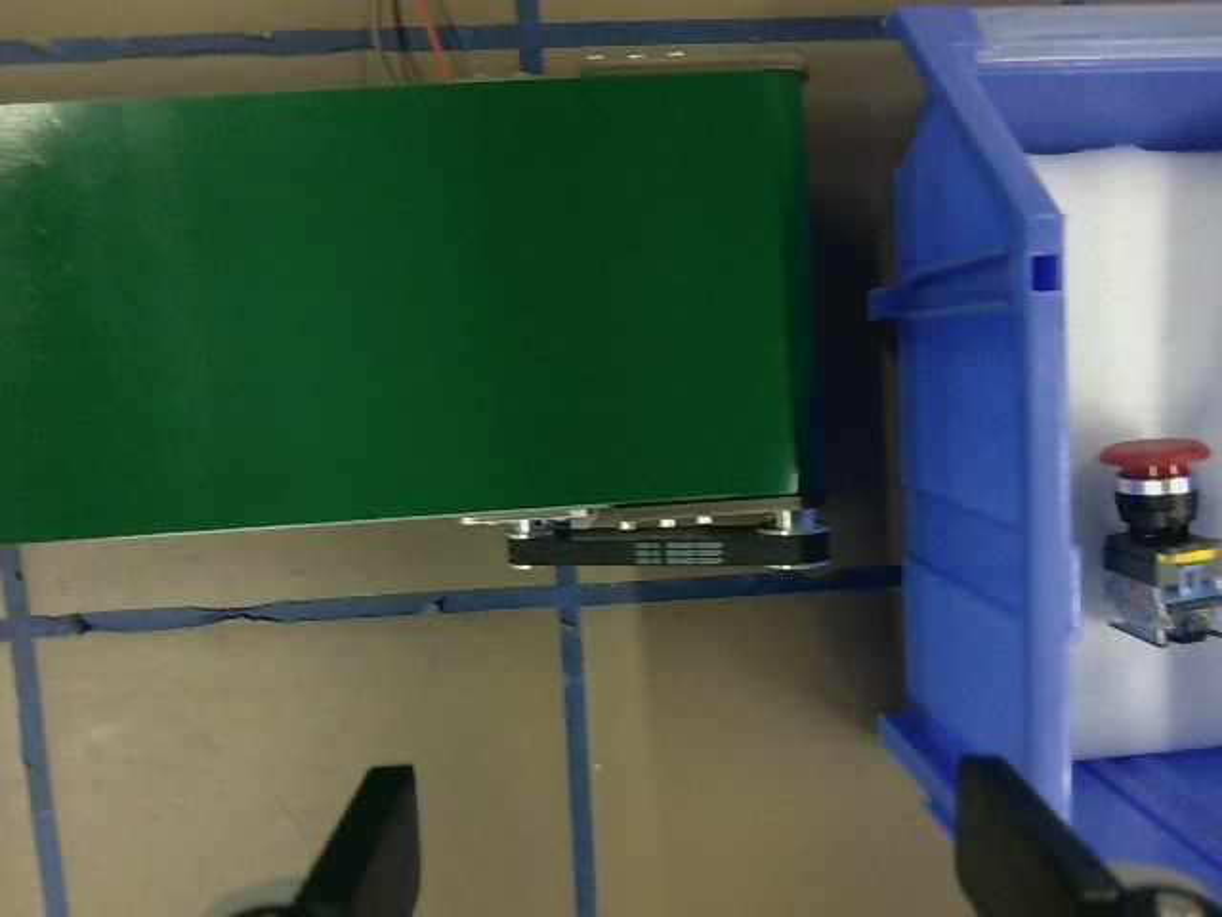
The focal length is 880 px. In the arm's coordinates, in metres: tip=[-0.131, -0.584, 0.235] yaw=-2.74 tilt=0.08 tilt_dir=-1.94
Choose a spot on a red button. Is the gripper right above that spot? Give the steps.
Red button: pixel (1156, 535)
Spot straight below the gripper: (617, 572)
Offset right in the image ~ 0.214 m
Offset up in the image ~ 0.017 m
Image right, in the arm's axes = (cos(yaw), sin(yaw)) = (cos(-2.74), sin(-2.74)) = (-0.920, -0.391)
Image up, in the arm's axes = (-sin(yaw), cos(yaw)) = (0.391, -0.920)
Move = offset right * image right + offset up * image up = 0.214 * (-0.920, -0.391) + 0.017 * (0.391, -0.920) = (-0.190, -0.099) m
Goal = tip + move = (-0.131, -0.584) + (-0.190, -0.099) = (-0.321, -0.683) m
Distance to move = sqrt((-0.190)**2 + (-0.099)**2) = 0.214 m
Lined up (within 0.02 m)? 0.214 >= 0.02, so no
